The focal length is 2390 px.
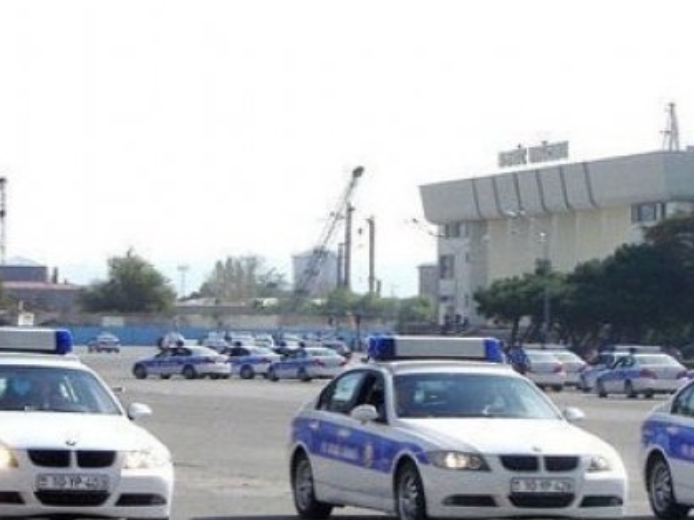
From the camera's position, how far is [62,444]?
18421 millimetres

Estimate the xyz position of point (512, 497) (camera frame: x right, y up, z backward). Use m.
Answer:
(1.32, -1.89, -18.99)

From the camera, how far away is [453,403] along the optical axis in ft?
67.2

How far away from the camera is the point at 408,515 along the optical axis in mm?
19616

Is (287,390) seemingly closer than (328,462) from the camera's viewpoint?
No

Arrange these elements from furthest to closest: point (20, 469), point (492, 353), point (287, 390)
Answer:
point (287, 390), point (492, 353), point (20, 469)

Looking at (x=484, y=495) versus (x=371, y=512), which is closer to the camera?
(x=484, y=495)

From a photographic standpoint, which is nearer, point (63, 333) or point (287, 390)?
point (63, 333)

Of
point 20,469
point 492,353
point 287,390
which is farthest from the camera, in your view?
point 287,390

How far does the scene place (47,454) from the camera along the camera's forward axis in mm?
18361

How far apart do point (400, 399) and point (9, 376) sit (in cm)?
332

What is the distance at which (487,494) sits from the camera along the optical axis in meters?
19.0

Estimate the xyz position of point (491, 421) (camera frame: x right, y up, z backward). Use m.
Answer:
(1.21, -1.36, -20.10)

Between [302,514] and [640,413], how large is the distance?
32.4 metres

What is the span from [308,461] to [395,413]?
1652mm

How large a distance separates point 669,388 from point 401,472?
1881 inches

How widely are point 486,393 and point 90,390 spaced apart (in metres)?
3.40

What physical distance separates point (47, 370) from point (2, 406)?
2.14 ft

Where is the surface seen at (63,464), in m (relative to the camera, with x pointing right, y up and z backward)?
(-2.17, -1.56, -18.33)

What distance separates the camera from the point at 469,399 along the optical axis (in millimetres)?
20536

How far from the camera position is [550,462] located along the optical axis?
1910 cm

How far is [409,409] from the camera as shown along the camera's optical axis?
66.9ft

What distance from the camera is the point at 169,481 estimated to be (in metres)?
18.9
